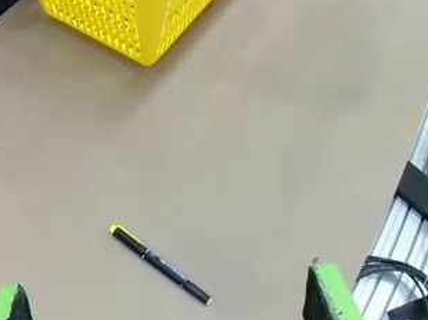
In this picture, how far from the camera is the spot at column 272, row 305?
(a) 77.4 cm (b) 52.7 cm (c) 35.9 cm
b
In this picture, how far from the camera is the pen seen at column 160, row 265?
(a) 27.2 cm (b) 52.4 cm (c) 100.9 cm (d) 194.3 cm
b
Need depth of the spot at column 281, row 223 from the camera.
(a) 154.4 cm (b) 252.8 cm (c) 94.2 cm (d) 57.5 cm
d
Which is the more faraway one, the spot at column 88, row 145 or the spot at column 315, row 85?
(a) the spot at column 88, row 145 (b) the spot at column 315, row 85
b
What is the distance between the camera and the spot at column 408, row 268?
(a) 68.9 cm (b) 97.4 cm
a
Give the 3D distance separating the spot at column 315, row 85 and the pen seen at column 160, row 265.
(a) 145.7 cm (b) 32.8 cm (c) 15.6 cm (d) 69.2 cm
b
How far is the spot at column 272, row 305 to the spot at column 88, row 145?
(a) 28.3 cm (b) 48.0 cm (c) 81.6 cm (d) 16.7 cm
a
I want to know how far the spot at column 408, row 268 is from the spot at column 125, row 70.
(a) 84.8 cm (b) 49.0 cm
b
